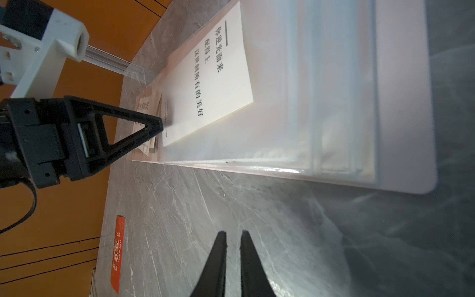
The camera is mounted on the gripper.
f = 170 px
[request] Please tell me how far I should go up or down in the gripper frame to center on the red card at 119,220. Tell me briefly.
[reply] It's 10.0 inches down in the gripper's frame.
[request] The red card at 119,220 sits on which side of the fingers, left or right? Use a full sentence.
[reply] Aligning the TCP with the red card at 119,220 requires a shift to the left.
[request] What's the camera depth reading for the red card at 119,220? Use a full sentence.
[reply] The camera depth at the red card at 119,220 is 16.3 inches.
